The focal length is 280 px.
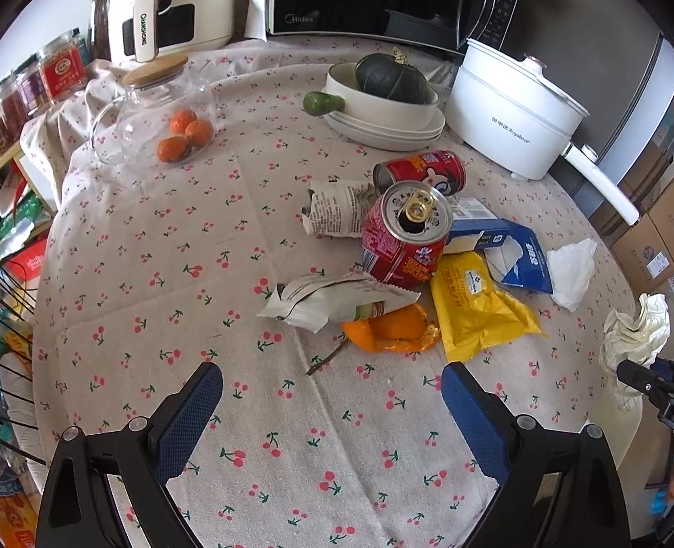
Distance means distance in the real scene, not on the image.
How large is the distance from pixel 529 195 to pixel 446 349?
32.4 cm

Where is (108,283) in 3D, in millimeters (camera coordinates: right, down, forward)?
(-209, 5, 189)

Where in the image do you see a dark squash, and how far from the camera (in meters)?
(392, 80), 0.271 meters

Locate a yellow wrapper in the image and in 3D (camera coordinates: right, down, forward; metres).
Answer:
(477, 308), at (0.120, 0.028, 0.212)

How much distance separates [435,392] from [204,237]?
0.233m

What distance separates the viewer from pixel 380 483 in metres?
0.145

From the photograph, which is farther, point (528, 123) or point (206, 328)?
point (528, 123)

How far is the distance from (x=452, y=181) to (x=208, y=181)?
25.5cm

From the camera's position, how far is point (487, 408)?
72 millimetres

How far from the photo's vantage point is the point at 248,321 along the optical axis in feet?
0.635

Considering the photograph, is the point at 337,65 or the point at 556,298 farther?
the point at 337,65

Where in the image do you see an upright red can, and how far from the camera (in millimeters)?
[403,240], 160 millimeters

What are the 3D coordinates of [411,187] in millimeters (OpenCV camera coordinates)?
(49, -58, 173)

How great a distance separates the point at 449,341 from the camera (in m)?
0.186

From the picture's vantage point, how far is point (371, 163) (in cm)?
31.0

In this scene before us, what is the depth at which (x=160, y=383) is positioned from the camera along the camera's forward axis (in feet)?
0.520

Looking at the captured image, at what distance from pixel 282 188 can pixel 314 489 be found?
264 mm

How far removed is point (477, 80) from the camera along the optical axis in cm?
29.4

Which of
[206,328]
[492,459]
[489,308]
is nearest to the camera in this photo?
[492,459]

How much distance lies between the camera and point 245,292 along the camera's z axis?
205 millimetres

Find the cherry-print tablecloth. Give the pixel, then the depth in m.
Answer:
(162,262), 0.208 m
